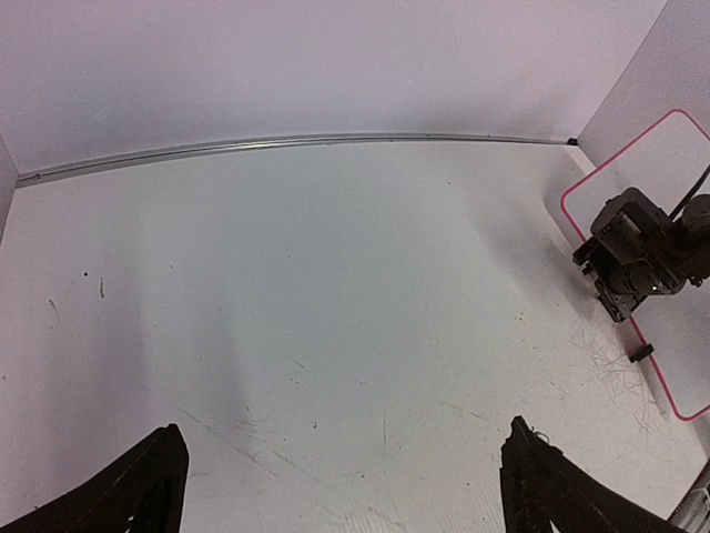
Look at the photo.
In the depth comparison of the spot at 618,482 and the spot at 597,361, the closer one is the spot at 618,482.
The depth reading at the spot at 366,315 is 15.6 in.
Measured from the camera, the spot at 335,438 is 12.5 in away.
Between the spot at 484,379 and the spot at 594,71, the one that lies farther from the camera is the spot at 594,71.
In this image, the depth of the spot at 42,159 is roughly 16.6 in.
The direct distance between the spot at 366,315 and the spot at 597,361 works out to 13.1 in.
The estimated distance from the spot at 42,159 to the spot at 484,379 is 26.1 in.
